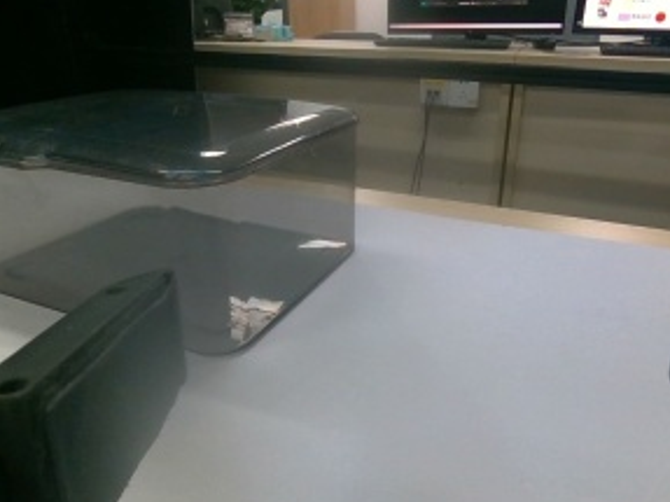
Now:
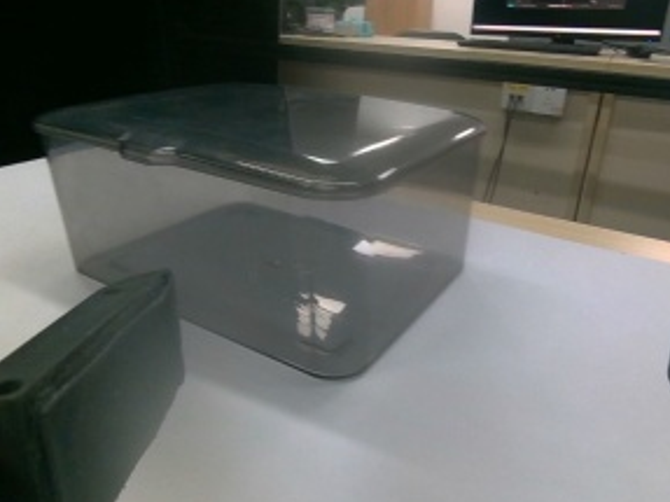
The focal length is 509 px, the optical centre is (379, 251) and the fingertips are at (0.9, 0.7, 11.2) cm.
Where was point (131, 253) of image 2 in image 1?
[29, 261]
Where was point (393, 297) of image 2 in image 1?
[281, 277]
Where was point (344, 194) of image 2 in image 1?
[206, 182]
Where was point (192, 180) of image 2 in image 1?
[68, 182]
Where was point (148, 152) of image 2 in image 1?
[20, 158]
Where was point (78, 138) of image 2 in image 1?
out of view
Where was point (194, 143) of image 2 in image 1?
[67, 146]
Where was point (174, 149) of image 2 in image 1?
[46, 152]
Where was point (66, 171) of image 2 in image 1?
out of view
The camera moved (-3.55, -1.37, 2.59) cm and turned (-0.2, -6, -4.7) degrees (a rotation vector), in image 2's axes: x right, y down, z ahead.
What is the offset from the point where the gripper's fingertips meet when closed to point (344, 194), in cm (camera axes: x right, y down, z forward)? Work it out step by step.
In image 1: (206, 182)
Lens distortion: small
With the camera's turn undone = (206, 182) rotated by (0.2, 6, 4.7) degrees = (270, 171)
Disparity in x = 270 - 344 = -74 px
Pixels from centre = 270 - 379 = -109 px
Depth = (focal length × move right - pixels from centre × move ahead) / disparity = (509 × (-3.55) - (-109) × 2.59) / (-74) = (-1806.95 - (-282.31)) / (-74) = -1524.64 / (-74) = 20.6 cm
Right of the camera = (x - centre x) × depth / focal length = (344 - 379) × 20.6 / 509 = -1.4 cm
Down from the camera = (y - centre y) × depth / focal length = (194 - 251) × 20.6 / 509 = -2.3 cm
From the fingertips = (right, down, depth) - fingertips = (-1.4, -2.3, 20.6) - (0.9, 0.7, 11.2) = (-2.3, -3.0, 9.4) cm
If I closed now, would that point be between the fingertips? no
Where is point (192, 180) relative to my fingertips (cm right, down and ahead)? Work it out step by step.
In image 1: (68, 182)
Lens distortion: small
With the camera's turn undone = (68, 182) rotated by (0.2, 6, 4.7) degrees = (143, 162)
Disparity in x = 143 - 192 = -49 px
Pixels from centre = 143 - 379 = -236 px
Depth = (focal length × move right - pixels from centre × move ahead) / disparity = (509 × (-3.55) - (-236) × 2.59) / (-49) = (-1806.95 - (-611.24)) / (-49) = -1195.71 / (-49) = 24.4 cm
Right of the camera = (x - centre x) × depth / focal length = (192 - 379) × 24.4 / 509 = -9.0 cm
Down from the camera = (y - centre y) × depth / focal length = (180 - 251) × 24.4 / 509 = -3.4 cm
From the fingertips = (right, down, depth) - fingertips = (-9.0, -3.4, 24.4) - (0.9, 0.7, 11.2) = (-9.9, -4.1, 13.2) cm
If I closed now, would that point be between the fingertips? no
